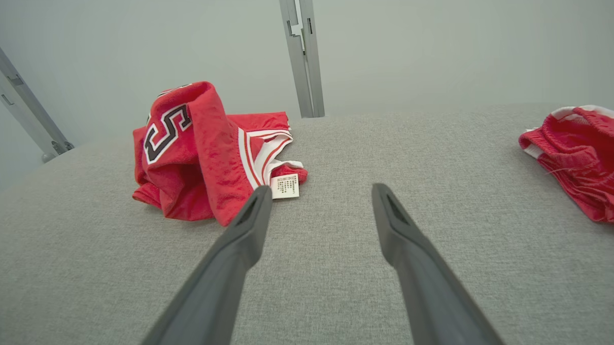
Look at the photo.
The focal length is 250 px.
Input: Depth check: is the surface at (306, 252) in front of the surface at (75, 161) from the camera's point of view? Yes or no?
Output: yes
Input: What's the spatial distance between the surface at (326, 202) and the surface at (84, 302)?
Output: 235 mm
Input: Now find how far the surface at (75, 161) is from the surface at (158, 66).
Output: 412 mm
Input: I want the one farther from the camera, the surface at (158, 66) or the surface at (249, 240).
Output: the surface at (158, 66)
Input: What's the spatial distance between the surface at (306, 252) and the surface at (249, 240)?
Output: 145 mm
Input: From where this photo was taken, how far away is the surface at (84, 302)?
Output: 215 mm
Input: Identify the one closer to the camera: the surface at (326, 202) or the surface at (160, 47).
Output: the surface at (326, 202)
